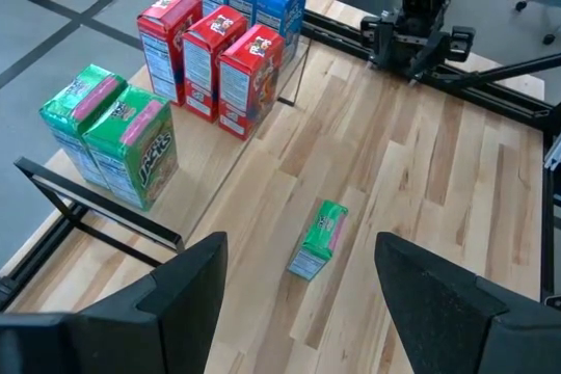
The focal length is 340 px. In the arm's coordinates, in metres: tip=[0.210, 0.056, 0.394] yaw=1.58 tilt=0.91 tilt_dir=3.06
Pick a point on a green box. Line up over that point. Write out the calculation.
Green box: pixel (71, 112)
Spot straight below the gripper: (251, 362)
Error right in the picture ≈ -0.175 m
Error up in the picture ≈ 0.170 m
Picture right, in the arm's axes = (cos(yaw), sin(yaw)) = (cos(1.58), sin(1.58)) = (-0.009, 1.000)
Picture up, in the arm's axes = (-sin(yaw), cos(yaw)) = (-1.000, -0.009)
Move = error right * picture right + error up * picture up = -0.175 * (-0.009, 1.000) + 0.170 * (-1.000, -0.009) = (-0.168, -0.177) m
Target = tip + move = (0.210, 0.056) + (-0.168, -0.177) = (0.042, -0.121) m
Length of the move = sqrt((-0.168)^2 + (-0.177)^2) = 0.244 m
Lined up before moving (within 0.02 m)? 0.244 >= 0.02, so no
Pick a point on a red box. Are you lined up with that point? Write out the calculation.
Red box: pixel (216, 31)
Spot straight below the gripper: (251, 362)
Error right in the picture ≈ -0.060 m
Error up in the picture ≈ 0.295 m
Picture right, in the arm's axes = (cos(yaw), sin(yaw)) = (cos(1.58), sin(1.58)) = (-0.009, 1.000)
Picture up, in the arm's axes = (-sin(yaw), cos(yaw)) = (-1.000, -0.009)
Move = error right * picture right + error up * picture up = -0.060 * (-0.009, 1.000) + 0.295 * (-1.000, -0.009) = (-0.294, -0.063) m
Target = tip + move = (0.210, 0.056) + (-0.294, -0.063) = (-0.084, -0.007) m
Length of the move = sqrt((-0.294)^2 + (-0.063)^2) = 0.301 m
Lined up (within 0.02 m)? 0.301 >= 0.02, so no
